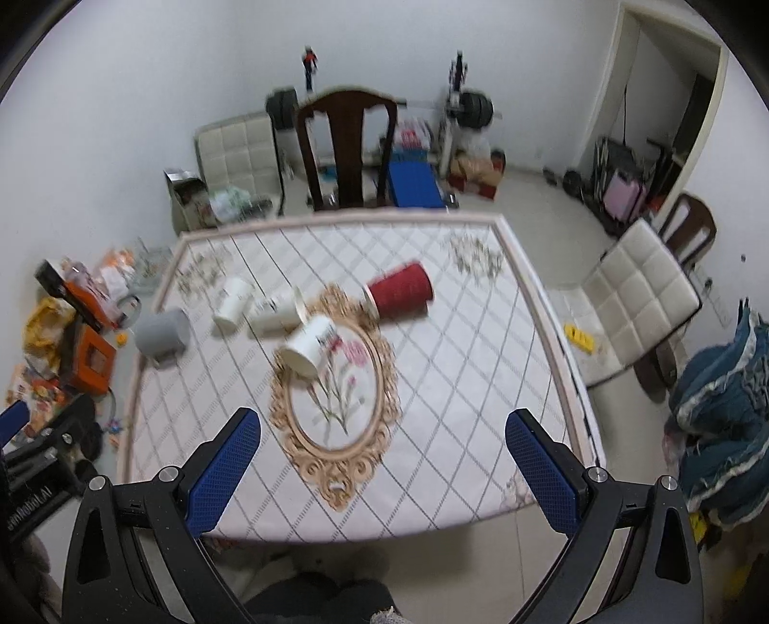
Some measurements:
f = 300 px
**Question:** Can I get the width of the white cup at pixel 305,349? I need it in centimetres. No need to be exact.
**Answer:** Roughly 6 centimetres.

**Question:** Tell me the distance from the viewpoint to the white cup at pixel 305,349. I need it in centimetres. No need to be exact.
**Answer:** The depth is 44 centimetres.

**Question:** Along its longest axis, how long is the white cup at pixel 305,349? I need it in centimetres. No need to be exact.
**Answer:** Best guess, 10 centimetres.

